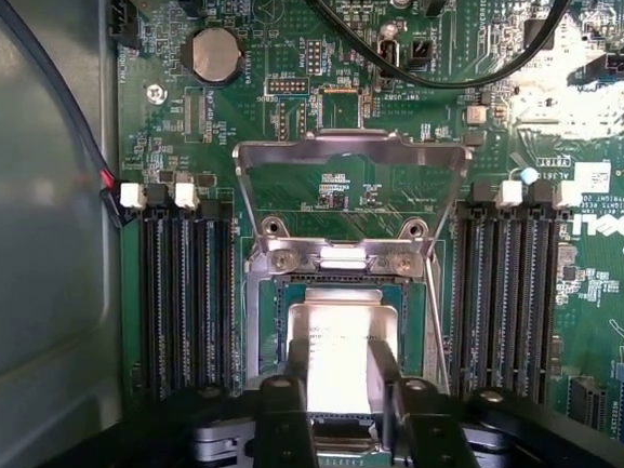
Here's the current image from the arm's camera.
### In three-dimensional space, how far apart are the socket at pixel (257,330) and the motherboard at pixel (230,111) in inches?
3.4

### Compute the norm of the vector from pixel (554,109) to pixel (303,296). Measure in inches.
4.7

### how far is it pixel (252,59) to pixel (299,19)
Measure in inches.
0.9

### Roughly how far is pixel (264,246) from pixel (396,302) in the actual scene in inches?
2.2

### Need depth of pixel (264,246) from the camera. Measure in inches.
6.5

